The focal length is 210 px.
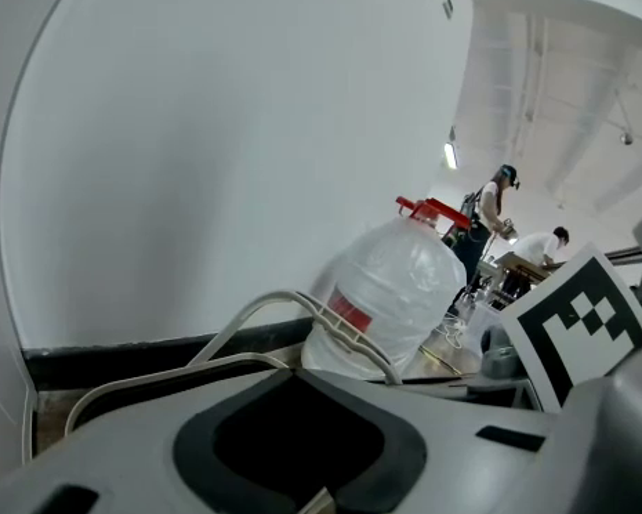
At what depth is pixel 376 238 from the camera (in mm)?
466

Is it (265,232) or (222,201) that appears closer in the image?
(222,201)

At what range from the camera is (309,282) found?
56.7 centimetres

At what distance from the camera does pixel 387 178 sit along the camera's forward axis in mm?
633

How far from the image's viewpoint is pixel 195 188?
259 mm

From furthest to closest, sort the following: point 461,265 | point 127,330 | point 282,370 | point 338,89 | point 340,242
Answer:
point 340,242, point 461,265, point 338,89, point 127,330, point 282,370

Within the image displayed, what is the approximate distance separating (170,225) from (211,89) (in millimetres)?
202

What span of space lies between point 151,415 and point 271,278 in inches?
16.16

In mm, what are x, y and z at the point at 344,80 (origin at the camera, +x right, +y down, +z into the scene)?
(59, -360, 362)

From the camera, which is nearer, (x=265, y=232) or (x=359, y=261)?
(x=265, y=232)

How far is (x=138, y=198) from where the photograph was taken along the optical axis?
0.205 meters

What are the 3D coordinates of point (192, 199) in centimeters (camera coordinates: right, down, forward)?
(-18.4, -8.6, 26.3)

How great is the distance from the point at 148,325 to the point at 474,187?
22.630ft

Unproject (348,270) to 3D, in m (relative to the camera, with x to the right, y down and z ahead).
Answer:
(0.065, 0.031, 0.494)

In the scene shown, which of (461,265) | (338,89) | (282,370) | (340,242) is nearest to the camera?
(282,370)

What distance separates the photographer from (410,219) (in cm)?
45.6

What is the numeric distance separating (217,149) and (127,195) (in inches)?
5.46

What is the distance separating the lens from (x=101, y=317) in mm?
206

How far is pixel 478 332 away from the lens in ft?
4.547

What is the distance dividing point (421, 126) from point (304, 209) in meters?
0.597

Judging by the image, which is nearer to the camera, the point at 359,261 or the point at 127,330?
the point at 127,330

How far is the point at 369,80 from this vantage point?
0.409m

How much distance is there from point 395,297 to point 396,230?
0.148m
